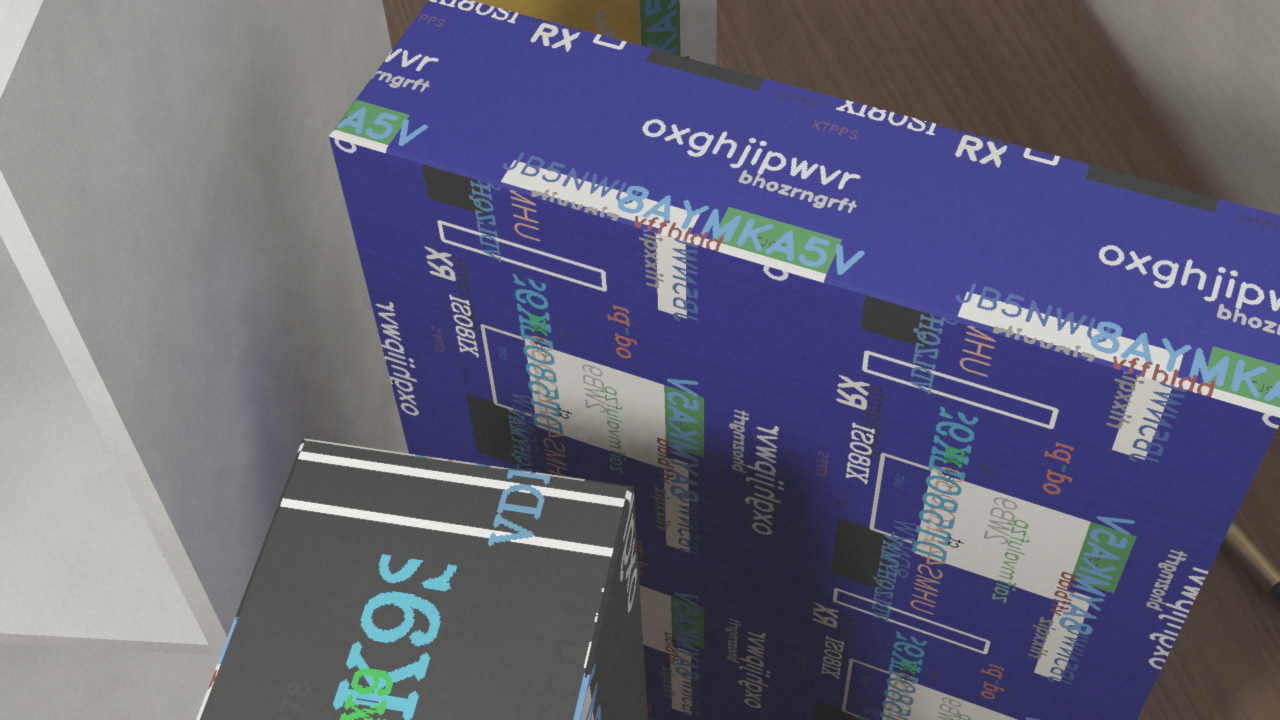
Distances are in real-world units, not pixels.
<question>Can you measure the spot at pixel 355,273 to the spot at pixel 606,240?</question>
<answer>15.9cm</answer>
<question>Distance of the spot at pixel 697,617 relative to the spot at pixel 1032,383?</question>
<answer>16.4cm</answer>
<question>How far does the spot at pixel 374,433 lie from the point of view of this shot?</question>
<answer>52.2cm</answer>
